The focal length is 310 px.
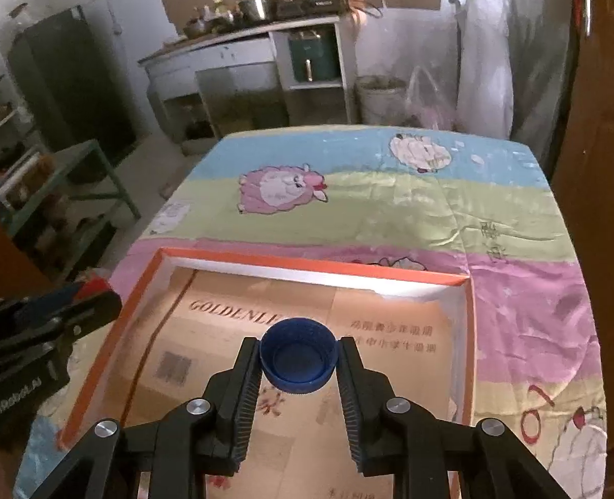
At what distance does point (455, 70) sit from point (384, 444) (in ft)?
6.505

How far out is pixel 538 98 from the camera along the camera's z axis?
930mm

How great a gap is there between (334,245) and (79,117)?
259.2 centimetres

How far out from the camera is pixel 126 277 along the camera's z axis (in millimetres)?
330

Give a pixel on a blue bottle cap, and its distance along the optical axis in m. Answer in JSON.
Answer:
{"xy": [298, 361], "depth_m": 0.114}

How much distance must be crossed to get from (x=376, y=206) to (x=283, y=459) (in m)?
0.265

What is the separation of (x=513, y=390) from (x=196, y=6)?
7.928 ft

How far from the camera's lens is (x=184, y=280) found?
0.308 metres

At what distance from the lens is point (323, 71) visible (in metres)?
1.434

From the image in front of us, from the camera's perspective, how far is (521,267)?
253 millimetres

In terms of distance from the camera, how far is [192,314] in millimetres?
275

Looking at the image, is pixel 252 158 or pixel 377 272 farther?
pixel 252 158

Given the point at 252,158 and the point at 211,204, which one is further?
the point at 252,158

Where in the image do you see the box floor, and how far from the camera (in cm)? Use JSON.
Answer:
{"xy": [320, 453], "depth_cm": 17.8}

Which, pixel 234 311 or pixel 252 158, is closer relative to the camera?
pixel 234 311

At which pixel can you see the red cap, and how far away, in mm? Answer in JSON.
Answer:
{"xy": [92, 284], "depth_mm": 165}

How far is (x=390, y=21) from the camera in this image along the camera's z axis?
4.603 ft

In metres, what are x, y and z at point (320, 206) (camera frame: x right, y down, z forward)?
(0.015, -0.048, 0.355)

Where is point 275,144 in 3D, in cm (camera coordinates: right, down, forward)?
(-5.0, -16.9, 48.3)

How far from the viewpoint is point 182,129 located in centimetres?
188.5
